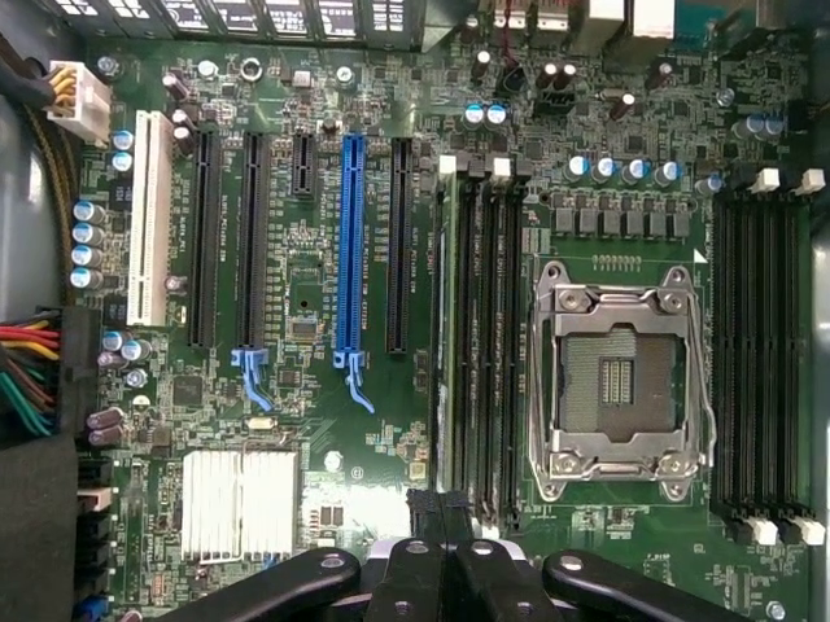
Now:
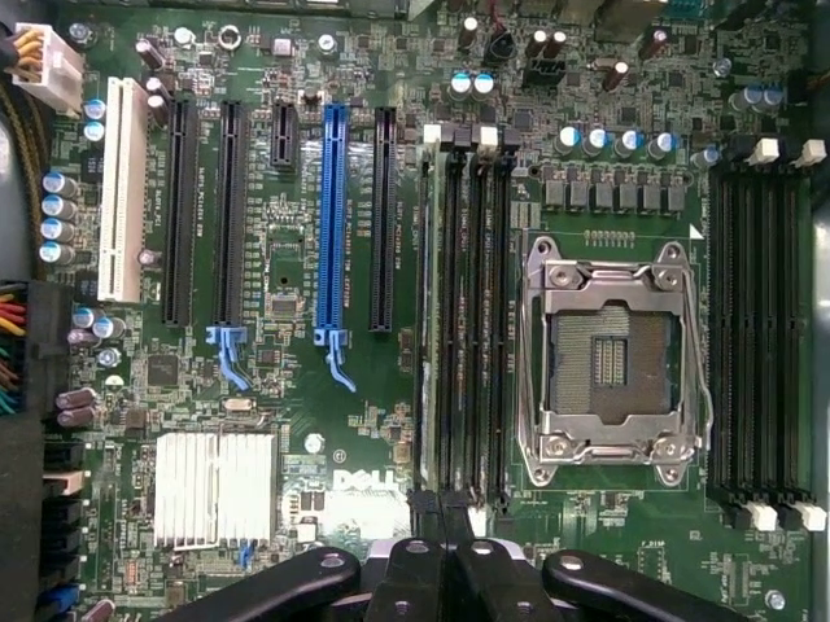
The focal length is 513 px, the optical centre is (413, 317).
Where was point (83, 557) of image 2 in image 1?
[112, 570]
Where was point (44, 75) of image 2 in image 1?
[77, 110]
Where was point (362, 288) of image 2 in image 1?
[379, 311]
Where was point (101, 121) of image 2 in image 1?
[129, 151]
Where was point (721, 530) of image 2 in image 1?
[724, 543]
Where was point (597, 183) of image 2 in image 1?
[605, 210]
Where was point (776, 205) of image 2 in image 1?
[777, 230]
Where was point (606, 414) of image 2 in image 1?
[613, 432]
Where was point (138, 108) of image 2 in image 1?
[164, 139]
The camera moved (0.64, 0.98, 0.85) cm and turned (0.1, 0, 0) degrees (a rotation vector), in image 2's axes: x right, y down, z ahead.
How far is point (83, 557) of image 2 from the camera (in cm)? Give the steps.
Same point in image 1: (112, 570)
Lens distortion: small
Corrected for the turn = (112, 570) rotated by (-0.1, 0, 0) degrees = (112, 571)
Disparity in x = 112 − 83 = 29 px
Pixels from centre = 112 − 413 = -301 px
Depth = (focal length × move right − pixels from centre × move ahead) ÷ disparity = (513 × 0.64 − (-301) × 0.85) ÷ 29 = (328.32 − (-255.85)) ÷ 29 = 584.17 ÷ 29 = 20.1 cm
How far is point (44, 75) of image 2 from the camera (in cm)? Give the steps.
Same point in image 1: (77, 110)
Lens distortion: small
Corrected for the turn = (77, 110) rotated by (-0.1, 0, 0) degrees = (77, 111)
Disparity in y = 111 − 75 = 36 px
Pixels from centre = 111 − 317 = -206 px
Depth = (focal length × move down − pixels from centre × move ahead) ÷ disparity = (513 × 0.98 − (-206) × 0.85) ÷ 36 = (502.74 − (-175.1)) ÷ 36 = 677.84 ÷ 36 = 18.8 cm
